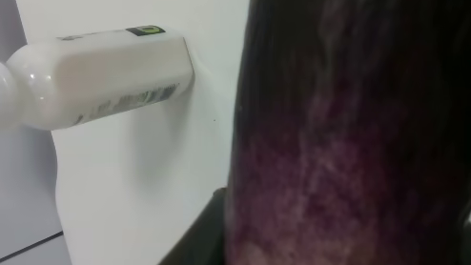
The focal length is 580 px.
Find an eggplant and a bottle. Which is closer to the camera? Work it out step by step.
Eggplant: at (381, 81), depth ≈ 6.9 cm
Bottle: at (96, 76), depth ≈ 34.5 cm
Comparison: 6.9 < 34.5
Closer to the camera: eggplant
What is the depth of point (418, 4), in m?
0.07
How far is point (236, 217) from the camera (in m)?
0.08
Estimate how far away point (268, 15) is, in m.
0.07
